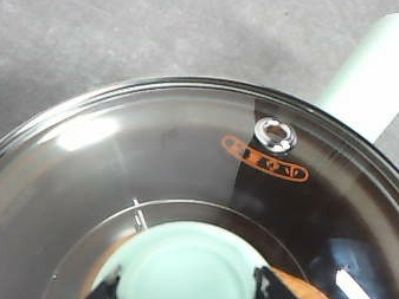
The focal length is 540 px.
Operator: Of the spot at (219,176) and the spot at (124,18), which is a longer way from the camera?
Robot: Farther: the spot at (124,18)
Operator: Find the depth of the spot at (225,8).
Robot: Depth: 37.3 centimeters.
Operator: Give me the depth of the spot at (328,274).
Robot: The camera is 18.0 centimeters from the spot at (328,274).
Operator: At what distance from the camera does the spot at (232,276) appear?
Robot: Somewhere near 11.3 centimeters.
Operator: Distance of the spot at (8,8) from the lens?
Robot: That's 36.1 centimeters.
Operator: does the spot at (365,57) exceed 36 centimeters in distance from the camera
Robot: No.
Operator: distance from the spot at (328,274) to the spot at (219,176)?
Robot: I get 4.9 centimeters.
